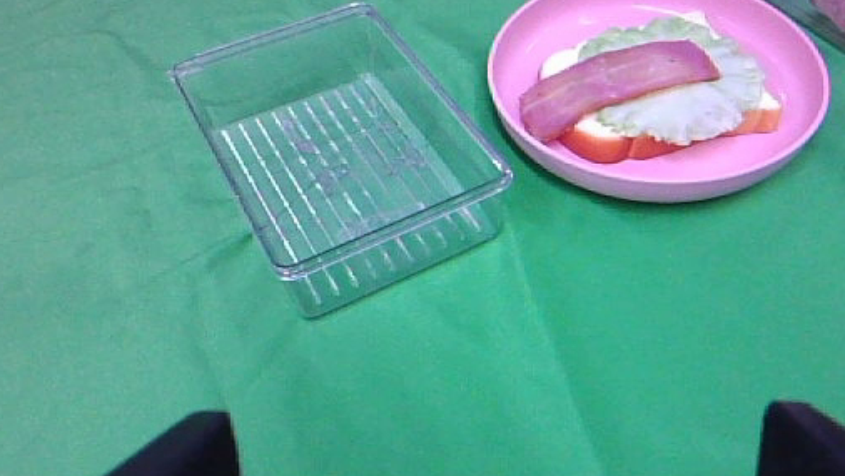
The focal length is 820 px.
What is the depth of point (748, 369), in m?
0.413
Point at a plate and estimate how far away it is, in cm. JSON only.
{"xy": [573, 12], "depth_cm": 58.2}
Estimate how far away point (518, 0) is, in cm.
62.6
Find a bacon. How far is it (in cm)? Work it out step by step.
Location: (625, 74)
Edges: (522, 116), (702, 49)
Size in pixels = √((702 - 522)² + (116 - 49)²) = 192 px
Physical size ≈ 12.2 cm
Distance from the camera = focal length × physical size / size in pixels = 820 × 12.2 / 192 = 52.1 cm
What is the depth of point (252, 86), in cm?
53.3
